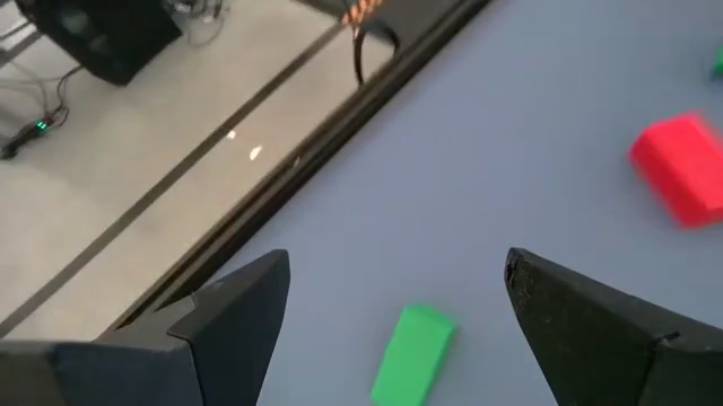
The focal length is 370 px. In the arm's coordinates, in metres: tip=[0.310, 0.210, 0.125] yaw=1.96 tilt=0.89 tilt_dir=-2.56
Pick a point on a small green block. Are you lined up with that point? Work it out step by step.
Small green block: at (412, 354)
Going straight down, the gripper lands at: (430, 340)
Gap right in the image: about -0.011 m
Gap up in the image: about -0.008 m
Image right, in the arm's axes = (cos(yaw), sin(yaw)) = (cos(1.96), sin(1.96)) = (-0.379, 0.925)
Image up, in the arm's axes = (-sin(yaw), cos(yaw)) = (-0.925, -0.379)
Move = gap right * image right + gap up * image up = -0.011 * (-0.379, 0.925) + (-0.008) * (-0.925, -0.379) = (0.012, -0.007) m
Goal = tip + move = (0.310, 0.210) + (0.012, -0.007) = (0.322, 0.203) m
Length of the move = sqrt(0.012^2 + (-0.007)^2) = 0.014 m
Lined up (within 0.02 m)? 0.014 < 0.02, so yes
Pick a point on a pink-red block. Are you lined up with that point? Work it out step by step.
Pink-red block: at (684, 168)
Going straight down, the gripper lands at: (430, 340)
Gap right in the image: about 0.154 m
Gap up in the image: about 0.085 m
Image right, in the arm's axes = (cos(yaw), sin(yaw)) = (cos(1.96), sin(1.96)) = (-0.379, 0.925)
Image up, in the arm's axes = (-sin(yaw), cos(yaw)) = (-0.925, -0.379)
Move = gap right * image right + gap up * image up = 0.154 * (-0.379, 0.925) + 0.085 * (-0.925, -0.379) = (-0.137, 0.110) m
Goal = tip + move = (0.310, 0.210) + (-0.137, 0.110) = (0.173, 0.320) m
Length of the move = sqrt((-0.137)^2 + 0.110^2) = 0.176 m
Lined up (within 0.02 m)? 0.176 >= 0.02, so no
